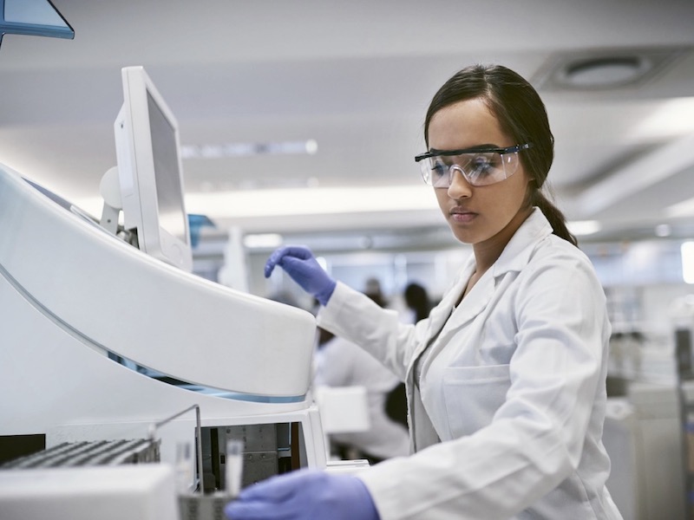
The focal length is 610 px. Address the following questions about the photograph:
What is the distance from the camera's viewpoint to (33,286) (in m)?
0.90

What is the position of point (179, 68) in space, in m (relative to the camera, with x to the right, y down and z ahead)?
(-0.72, -0.82, 2.62)

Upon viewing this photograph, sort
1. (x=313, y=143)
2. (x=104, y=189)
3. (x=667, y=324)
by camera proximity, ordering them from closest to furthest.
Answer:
(x=104, y=189) → (x=313, y=143) → (x=667, y=324)

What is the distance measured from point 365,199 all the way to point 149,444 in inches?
260

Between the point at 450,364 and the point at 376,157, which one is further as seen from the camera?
the point at 376,157

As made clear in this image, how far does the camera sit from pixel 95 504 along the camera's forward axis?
54 centimetres

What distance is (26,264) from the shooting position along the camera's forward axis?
904 millimetres

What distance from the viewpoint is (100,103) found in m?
2.89

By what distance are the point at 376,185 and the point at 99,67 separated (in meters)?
4.51

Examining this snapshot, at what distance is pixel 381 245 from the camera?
33.6 feet

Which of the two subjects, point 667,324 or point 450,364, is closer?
point 450,364

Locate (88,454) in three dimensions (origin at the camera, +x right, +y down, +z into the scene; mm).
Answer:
(-288, 217, 681)

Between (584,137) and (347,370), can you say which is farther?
(584,137)

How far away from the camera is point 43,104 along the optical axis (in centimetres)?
292

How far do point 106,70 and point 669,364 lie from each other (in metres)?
4.39

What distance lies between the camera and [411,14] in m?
2.53

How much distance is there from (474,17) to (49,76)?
6.03 ft

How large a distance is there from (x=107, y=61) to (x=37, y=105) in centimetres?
63

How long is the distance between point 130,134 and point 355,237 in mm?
8122

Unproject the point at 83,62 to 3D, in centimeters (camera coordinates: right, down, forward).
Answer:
(-109, -82, 254)

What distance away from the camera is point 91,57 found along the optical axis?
2.53 meters

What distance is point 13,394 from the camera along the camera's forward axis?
90cm

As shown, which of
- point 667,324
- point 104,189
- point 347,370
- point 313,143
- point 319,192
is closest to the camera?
point 104,189
